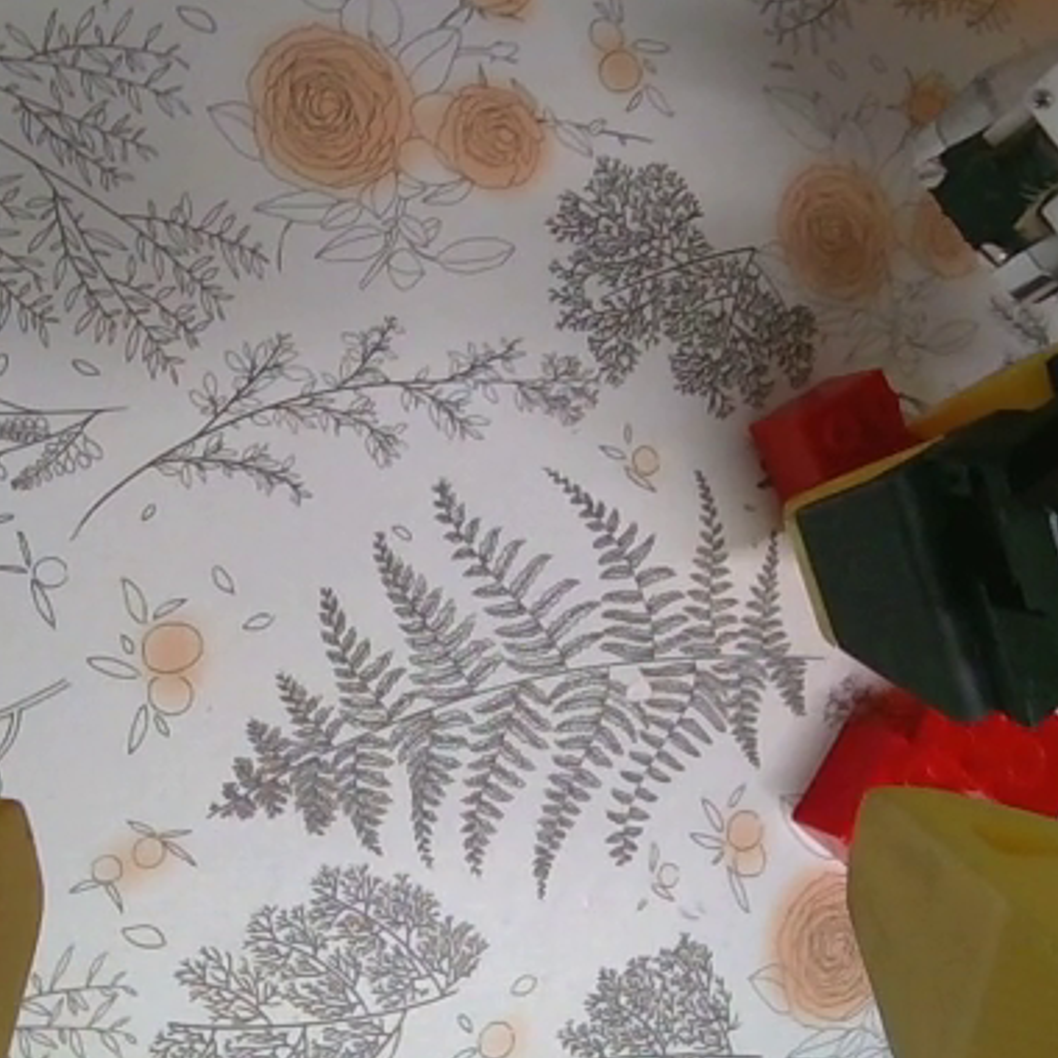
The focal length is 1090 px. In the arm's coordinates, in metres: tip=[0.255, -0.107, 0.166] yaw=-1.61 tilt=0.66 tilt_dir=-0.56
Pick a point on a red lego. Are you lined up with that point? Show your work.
Red lego: pixel (833, 430)
Going straight down, the gripper lands at: (189, 676)
Offset right in the image ≈ 0.157 m
Offset up in the image ≈ 0.056 m
Image right, in the arm's axes = (cos(yaw), sin(yaw)) = (cos(-1.61), sin(-1.61)) = (-0.039, -0.999)
Image up, in the arm's axes = (-sin(yaw), cos(yaw)) = (0.999, -0.039)
Move = offset right × image right + offset up × image up = 0.157 × (-0.039, -0.999) + 0.056 × (0.999, -0.039) = (0.050, -0.159) m
New position = tip + move = (0.255, -0.107) + (0.050, -0.159) = (0.305, -0.266) m
Length of the move = √(0.050² + (-0.159)²) = 0.167 m
Lined up (within 0.02 m)? 0.167 ≥ 0.02, so no
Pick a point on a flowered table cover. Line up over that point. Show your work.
Flowered table cover: pixel (176, 268)
Going straight down, the gripper lands at: (189, 676)
Offset right in the image ≈ -0.004 m
Offset up in the image ≈ 0.090 m
Image right, in the arm's axes = (cos(yaw), sin(yaw)) = (cos(-1.61), sin(-1.61)) = (-0.039, -0.999)
Image up, in the arm's axes = (-sin(yaw), cos(yaw)) = (0.999, -0.039)
Move = offset right × image right + offset up × image up = -0.004 × (-0.039, -0.999) + 0.090 × (0.999, -0.039) = (0.090, 0.000) m
New position = tip + move = (0.255, -0.107) + (0.090, 0.000) = (0.345, -0.107) m
Length of the move = √(0.090² + 0.000²) = 0.090 m
Lined up before moving (within 0.02 m)? 0.090 ≥ 0.02, so no
